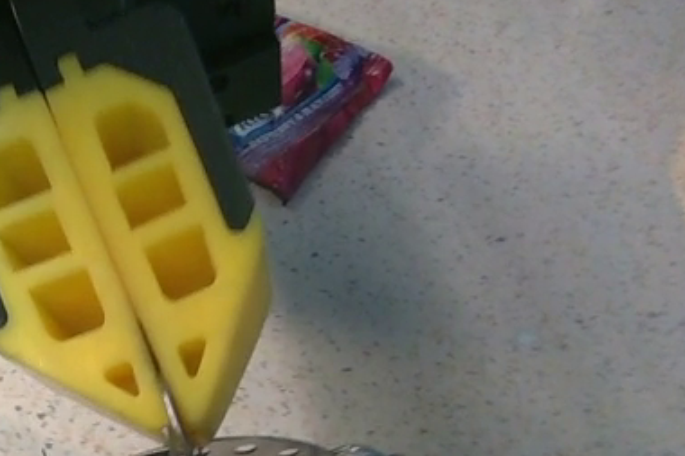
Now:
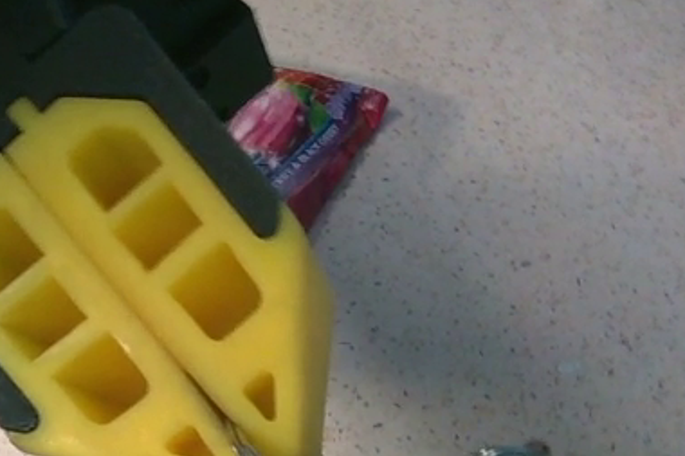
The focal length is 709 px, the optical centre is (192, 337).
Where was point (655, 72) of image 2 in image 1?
[641, 79]
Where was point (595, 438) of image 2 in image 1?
[542, 403]
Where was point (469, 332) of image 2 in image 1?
[441, 295]
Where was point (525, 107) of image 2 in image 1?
[519, 94]
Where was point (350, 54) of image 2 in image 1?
[360, 20]
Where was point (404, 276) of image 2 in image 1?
[387, 236]
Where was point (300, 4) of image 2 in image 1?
out of view
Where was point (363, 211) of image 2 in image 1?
[355, 171]
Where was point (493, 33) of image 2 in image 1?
[498, 19]
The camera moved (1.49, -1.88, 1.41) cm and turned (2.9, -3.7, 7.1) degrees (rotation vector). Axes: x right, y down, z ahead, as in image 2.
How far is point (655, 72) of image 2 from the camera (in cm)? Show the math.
In image 1: (641, 79)
Lens distortion: too large to triangulate
Estimated depth: about 43.2 cm
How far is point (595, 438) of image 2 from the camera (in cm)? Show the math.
In image 1: (542, 403)
Lens distortion: small
Without the rotation = (542, 403) rotated by (-2.9, 3.7, -7.1) degrees = (611, 394)
Disparity in y = 394 - 438 = -44 px
Pixels from centre = 394 - 337 = 57 px
Depth = (focal length * move down - pixels from centre * move ahead) / disparity = (709 * (-1.88) - 57 * 1.41) / (-44) = (-1332.92 - 80.37) / (-44) = -1413.29 / (-44) = 32.1 cm
